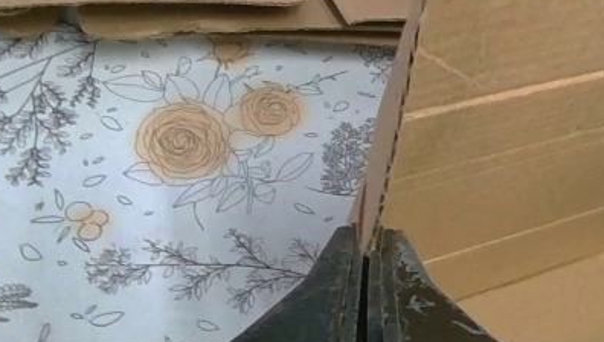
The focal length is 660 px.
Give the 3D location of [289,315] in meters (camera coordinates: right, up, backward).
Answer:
(-0.002, -0.020, -0.092)

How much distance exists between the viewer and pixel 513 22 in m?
0.121

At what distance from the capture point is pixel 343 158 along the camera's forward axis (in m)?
0.297

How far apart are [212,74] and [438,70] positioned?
197 mm

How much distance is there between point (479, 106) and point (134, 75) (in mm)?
199

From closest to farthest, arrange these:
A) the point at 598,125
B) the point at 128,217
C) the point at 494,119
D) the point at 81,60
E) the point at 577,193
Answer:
the point at 494,119
the point at 598,125
the point at 577,193
the point at 128,217
the point at 81,60

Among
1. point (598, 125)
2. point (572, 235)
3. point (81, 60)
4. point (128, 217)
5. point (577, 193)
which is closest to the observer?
point (598, 125)

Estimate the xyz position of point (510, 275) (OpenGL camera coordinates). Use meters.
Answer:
(0.085, -0.043, -0.261)

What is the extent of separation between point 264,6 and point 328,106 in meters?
0.054

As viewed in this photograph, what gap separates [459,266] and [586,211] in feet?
0.169

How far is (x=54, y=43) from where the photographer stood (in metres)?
0.306

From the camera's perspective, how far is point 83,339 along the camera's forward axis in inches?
9.70

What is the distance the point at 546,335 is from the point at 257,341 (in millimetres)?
218

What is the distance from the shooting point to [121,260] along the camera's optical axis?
26.2cm

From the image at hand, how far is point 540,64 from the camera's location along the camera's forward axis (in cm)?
13.6

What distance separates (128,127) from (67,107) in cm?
2.7

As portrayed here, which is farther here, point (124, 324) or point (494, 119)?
point (124, 324)

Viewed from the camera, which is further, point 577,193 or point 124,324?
point 124,324

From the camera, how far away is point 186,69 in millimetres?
309

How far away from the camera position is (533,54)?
0.132 metres

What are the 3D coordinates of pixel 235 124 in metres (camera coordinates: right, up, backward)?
(-0.029, 0.021, -0.298)

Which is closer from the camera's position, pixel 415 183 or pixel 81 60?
pixel 415 183

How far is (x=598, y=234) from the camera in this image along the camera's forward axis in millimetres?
259
